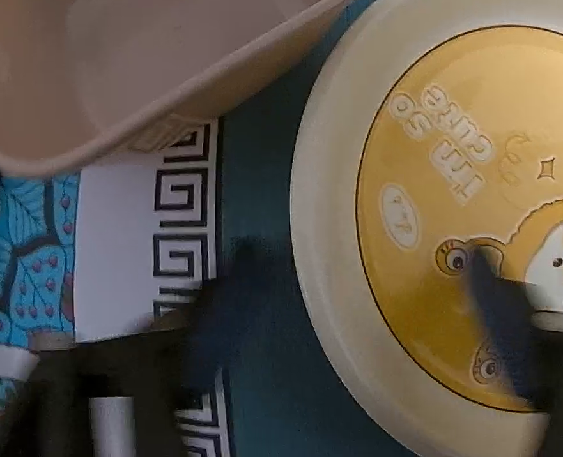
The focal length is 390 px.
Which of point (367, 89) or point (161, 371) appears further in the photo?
point (367, 89)

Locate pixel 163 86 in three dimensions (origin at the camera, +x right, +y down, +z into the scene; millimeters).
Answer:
(-47, -51, 138)

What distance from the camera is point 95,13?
0.146 metres

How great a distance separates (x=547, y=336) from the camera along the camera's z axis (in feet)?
0.222

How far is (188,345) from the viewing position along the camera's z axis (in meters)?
0.081

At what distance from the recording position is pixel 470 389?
0.110 m

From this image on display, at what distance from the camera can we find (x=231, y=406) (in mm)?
122

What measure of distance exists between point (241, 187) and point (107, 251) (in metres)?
0.056

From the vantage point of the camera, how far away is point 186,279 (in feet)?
0.423

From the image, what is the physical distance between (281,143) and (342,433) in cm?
10.0

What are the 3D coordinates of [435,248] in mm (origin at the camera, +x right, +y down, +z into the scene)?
(49, 8, 120)

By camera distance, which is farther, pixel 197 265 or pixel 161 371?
pixel 197 265

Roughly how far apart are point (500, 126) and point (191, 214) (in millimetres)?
114

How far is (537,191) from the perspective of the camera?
0.390 feet

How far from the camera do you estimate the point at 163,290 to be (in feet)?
0.424

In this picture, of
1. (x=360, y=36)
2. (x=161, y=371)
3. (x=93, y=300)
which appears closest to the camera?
(x=161, y=371)

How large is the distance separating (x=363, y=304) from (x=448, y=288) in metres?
0.028

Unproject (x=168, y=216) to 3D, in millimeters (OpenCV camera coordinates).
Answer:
(-39, -3, 133)

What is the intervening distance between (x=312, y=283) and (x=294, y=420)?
0.051 metres

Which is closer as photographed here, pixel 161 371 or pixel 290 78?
pixel 161 371

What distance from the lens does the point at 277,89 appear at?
13.4 cm

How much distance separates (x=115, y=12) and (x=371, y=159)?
0.426ft

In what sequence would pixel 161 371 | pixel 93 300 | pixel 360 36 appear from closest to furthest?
1. pixel 161 371
2. pixel 360 36
3. pixel 93 300
